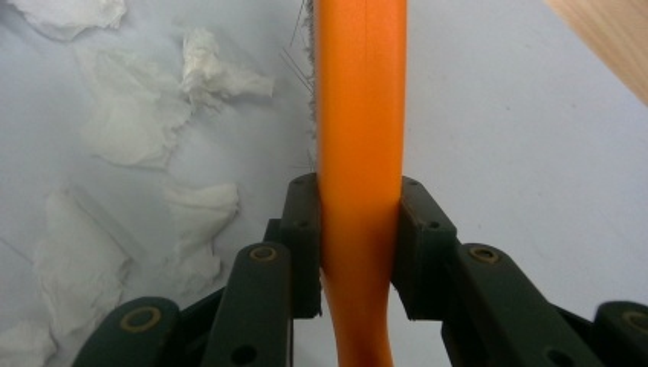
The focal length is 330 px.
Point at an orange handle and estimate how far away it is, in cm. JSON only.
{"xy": [358, 25], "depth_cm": 7.6}
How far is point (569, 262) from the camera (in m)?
0.20
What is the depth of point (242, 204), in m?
0.17
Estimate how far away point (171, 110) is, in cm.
15.8
